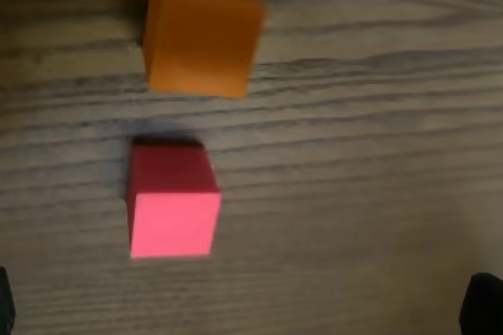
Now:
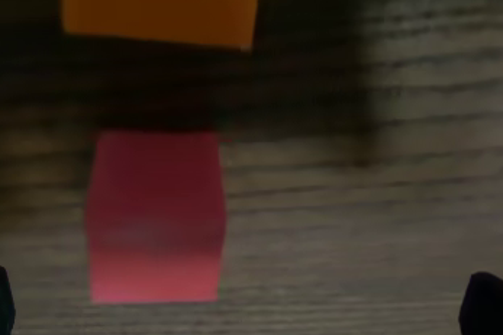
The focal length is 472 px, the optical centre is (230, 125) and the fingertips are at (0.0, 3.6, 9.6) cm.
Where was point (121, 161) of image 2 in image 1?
[149, 164]
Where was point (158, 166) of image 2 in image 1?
[174, 167]
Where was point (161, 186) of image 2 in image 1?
[179, 179]
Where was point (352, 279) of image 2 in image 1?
[290, 251]
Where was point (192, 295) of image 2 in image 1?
[194, 251]
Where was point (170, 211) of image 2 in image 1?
[187, 194]
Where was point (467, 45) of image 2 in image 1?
[358, 93]
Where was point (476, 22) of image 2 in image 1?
[362, 79]
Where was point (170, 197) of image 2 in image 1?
[185, 186]
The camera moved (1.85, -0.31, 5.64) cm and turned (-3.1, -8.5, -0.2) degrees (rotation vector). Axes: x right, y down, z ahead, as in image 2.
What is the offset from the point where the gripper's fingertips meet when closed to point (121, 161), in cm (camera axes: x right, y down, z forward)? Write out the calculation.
Match in image 1: (149, 164)
Lens distortion: small
Corrected for the turn = (149, 164) rotated by (3.1, 8.5, 0.2) degrees = (220, 138)
Parallax in x = 220 − 121 = 99 px
Pixels from centre = 220 − 230 = -10 px
Depth = (focal length × move right − pixels from centre × move ahead) / parallax = (472 × 1.85 − (-10) × 5.64) / 99 = (873.2 − (-56.4)) / 99 = 929.6 / 99 = 9.4 cm
Right of the camera = (x − centre x) × depth / focal length = (121 − 230) × 9.4 / 472 = -2.2 cm
Down from the camera = (y − centre y) × depth / focal length = (161 − 125) × 9.4 / 472 = 0.7 cm
From the fingertips = (right, down, depth) − fingertips = (-2.2, 0.7, 9.4) − (0.0, 3.6, 9.6) = (-2.2, -2.9, -0.2) cm
Between the fingers? no
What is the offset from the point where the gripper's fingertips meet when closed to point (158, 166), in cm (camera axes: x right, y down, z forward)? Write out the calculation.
Match in image 1: (174, 167)
Lens distortion: small
Corrected for the turn = (174, 167) rotated by (3.1, 8.5, 0.2) degrees = (244, 141)
Parallax in x = 244 − 158 = 86 px
Pixels from centre = 244 − 230 = 14 px
Depth = (focal length × move right − pixels from centre × move ahead) / parallax = (472 × 1.85 − 14 × 5.64) / 86 = (873.2 − 78.96) / 86 = 794.24 / 86 = 9.2 cm
Right of the camera = (x − centre x) × depth / focal length = (158 − 230) × 9.2 / 472 = -1.4 cm
Down from the camera = (y − centre y) × depth / focal length = (166 − 125) × 9.2 / 472 = 0.8 cm
From the fingertips = (right, down, depth) − fingertips = (-1.4, 0.8, 9.2) − (0.0, 3.6, 9.6) = (-1.4, -2.8, -0.4) cm
Between the fingers? no
